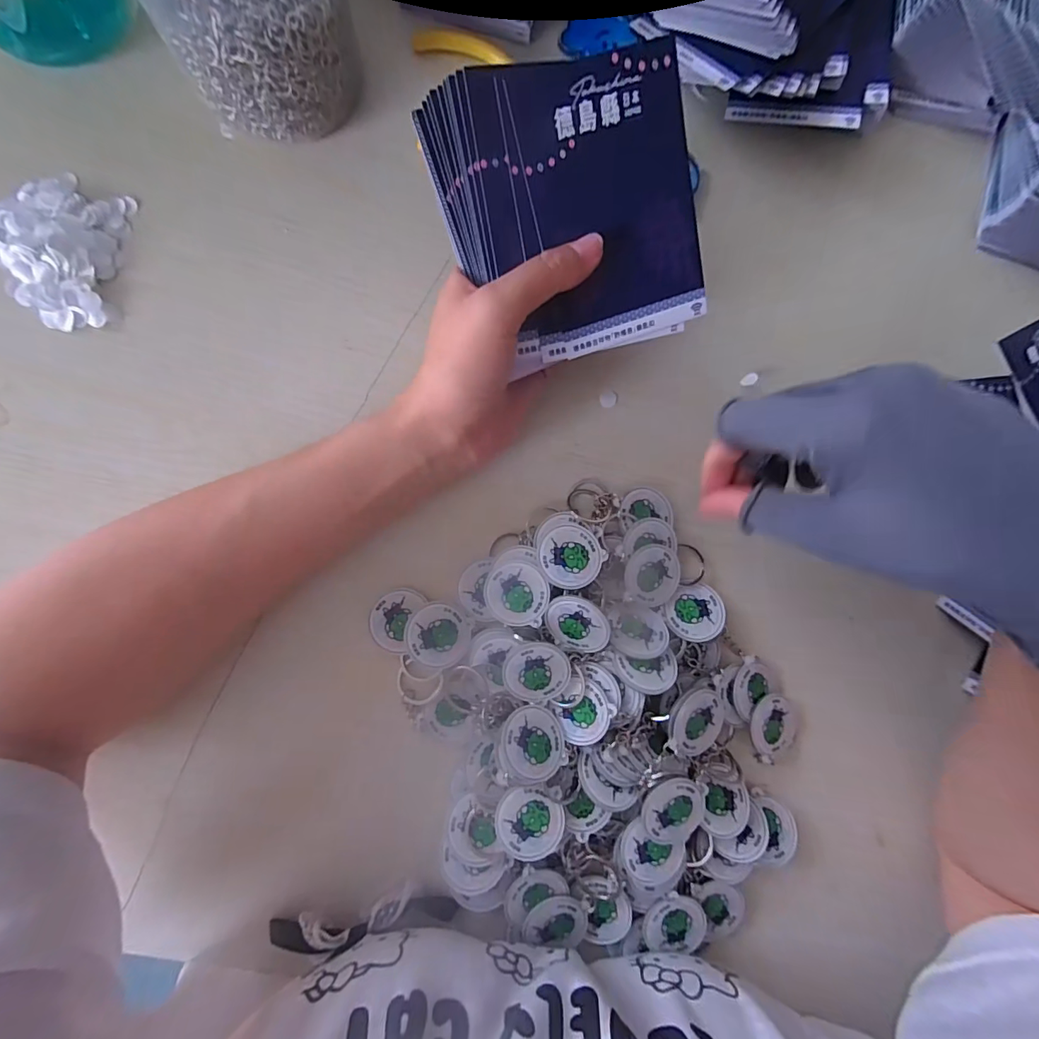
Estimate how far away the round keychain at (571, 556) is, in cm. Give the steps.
Endpoints: (538, 556), (605, 556)
Physical span: about 3.4 cm
Span in the image = 605 - 538 = 67 px
Focal length: about 480 px
Distance from the camera = focal length * physical span / span in the image = 480 * 3.4 / 67 = 24.4 cm
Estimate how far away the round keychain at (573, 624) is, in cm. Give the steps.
Endpoints: (545, 624), (609, 624)
Physical span: about 3.2 cm
Span in the image = 609 - 545 = 64 px
Distance from the camera = focal length * physical span / span in the image = 480 * 3.2 / 64 = 24.0 cm
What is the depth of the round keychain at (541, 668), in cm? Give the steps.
Endpoints: (502, 672), (571, 672)
Physical span: about 3.4 cm
Span in the image = 571 - 502 = 69 px
Distance from the camera = focal length * physical span / span in the image = 480 * 3.4 / 69 = 23.7 cm
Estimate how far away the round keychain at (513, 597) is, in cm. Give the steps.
Endpoints: (517, 560), (517, 627)
Physical span: about 3.5 cm
Span in the image = 627 - 560 = 67 px
Distance from the camera = focal length * physical span / span in the image = 480 * 3.5 / 67 = 25.1 cm
